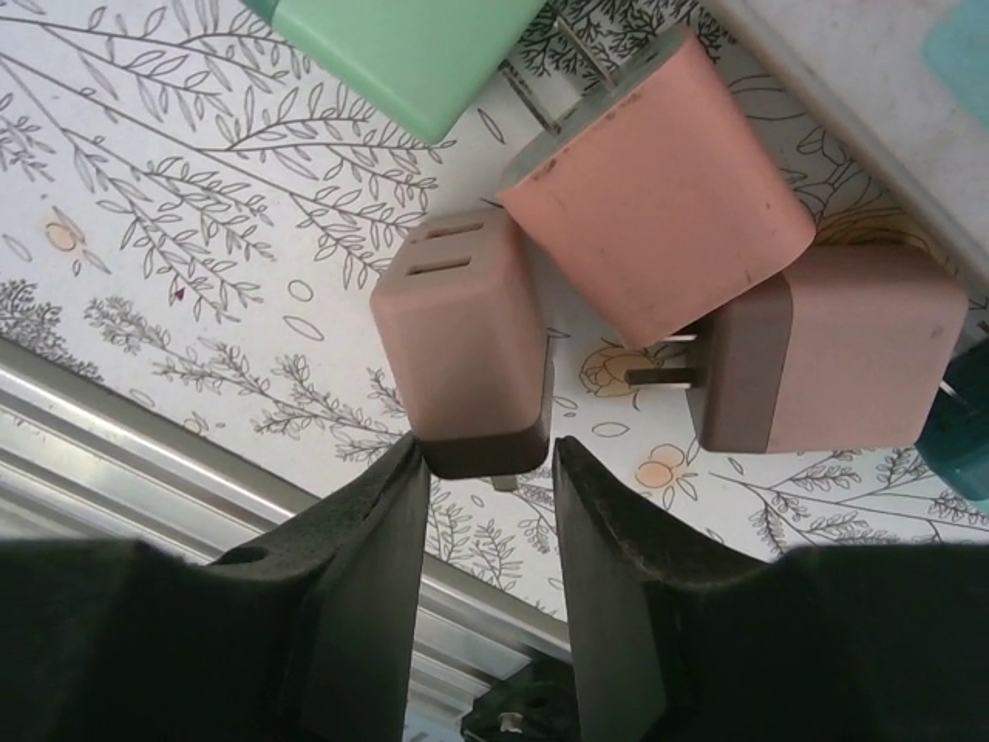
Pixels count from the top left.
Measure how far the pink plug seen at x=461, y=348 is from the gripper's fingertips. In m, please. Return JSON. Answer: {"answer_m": 0.044}
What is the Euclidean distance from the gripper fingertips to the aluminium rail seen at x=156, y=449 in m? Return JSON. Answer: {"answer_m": 0.121}
